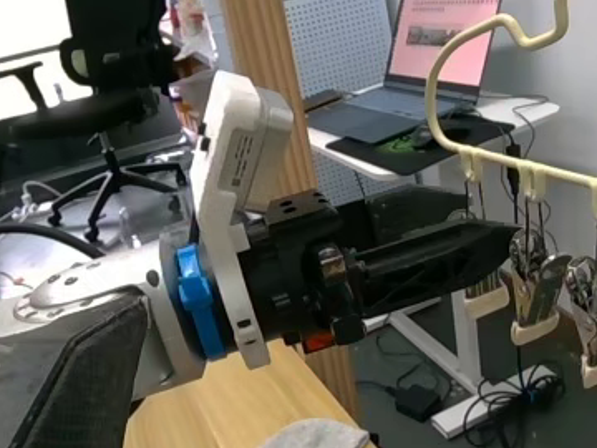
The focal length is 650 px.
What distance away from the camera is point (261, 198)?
0.23 m

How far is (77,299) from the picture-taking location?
251mm

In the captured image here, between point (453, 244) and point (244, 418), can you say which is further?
point (244, 418)

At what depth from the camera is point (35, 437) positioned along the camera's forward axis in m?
0.07

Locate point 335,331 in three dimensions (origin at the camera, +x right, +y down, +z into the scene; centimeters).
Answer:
(1.5, 4.3, 25.8)

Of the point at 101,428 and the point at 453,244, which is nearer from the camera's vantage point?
the point at 101,428

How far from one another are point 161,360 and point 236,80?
0.11m

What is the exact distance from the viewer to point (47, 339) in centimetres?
8.3

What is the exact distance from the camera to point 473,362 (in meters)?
1.31

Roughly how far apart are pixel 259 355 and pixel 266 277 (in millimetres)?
31

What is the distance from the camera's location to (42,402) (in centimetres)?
7.1

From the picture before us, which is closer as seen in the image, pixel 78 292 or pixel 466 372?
pixel 78 292

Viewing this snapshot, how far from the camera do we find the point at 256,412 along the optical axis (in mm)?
544

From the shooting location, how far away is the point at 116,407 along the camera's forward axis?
93 millimetres

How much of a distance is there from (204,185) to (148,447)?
37.3cm

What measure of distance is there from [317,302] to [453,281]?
0.06 metres

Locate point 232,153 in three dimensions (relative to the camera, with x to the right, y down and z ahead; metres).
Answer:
(-0.021, -0.023, 0.216)
